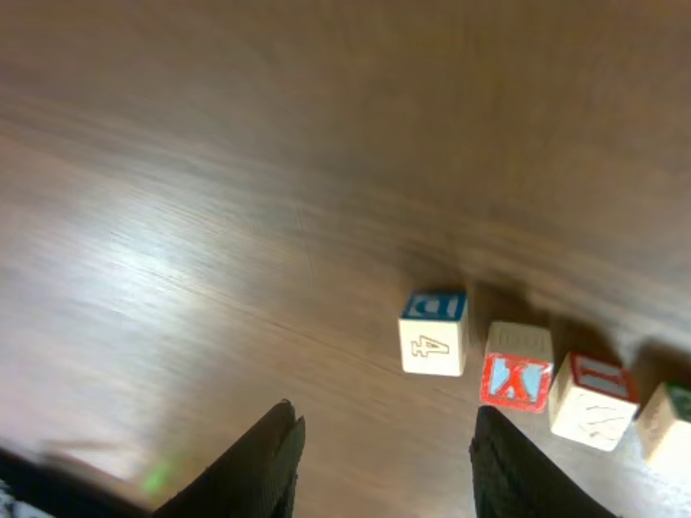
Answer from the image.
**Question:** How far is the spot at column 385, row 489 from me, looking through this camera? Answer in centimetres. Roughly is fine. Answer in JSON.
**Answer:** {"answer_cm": 31}

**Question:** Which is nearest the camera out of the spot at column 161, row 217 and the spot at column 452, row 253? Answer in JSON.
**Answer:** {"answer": "spot at column 452, row 253"}

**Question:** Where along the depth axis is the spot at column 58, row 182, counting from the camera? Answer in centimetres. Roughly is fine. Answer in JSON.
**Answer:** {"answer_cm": 30}

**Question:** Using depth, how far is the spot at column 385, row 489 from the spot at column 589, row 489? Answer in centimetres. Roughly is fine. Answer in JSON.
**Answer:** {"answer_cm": 13}

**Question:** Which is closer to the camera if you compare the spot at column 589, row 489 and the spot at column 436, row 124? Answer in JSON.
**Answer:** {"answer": "spot at column 436, row 124"}

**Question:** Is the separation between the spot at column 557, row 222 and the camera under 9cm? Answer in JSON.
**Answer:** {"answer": false}

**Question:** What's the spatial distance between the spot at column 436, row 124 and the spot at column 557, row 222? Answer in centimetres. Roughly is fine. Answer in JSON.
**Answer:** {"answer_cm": 7}

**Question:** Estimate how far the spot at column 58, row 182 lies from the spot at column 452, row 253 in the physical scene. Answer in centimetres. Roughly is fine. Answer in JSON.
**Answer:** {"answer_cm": 24}

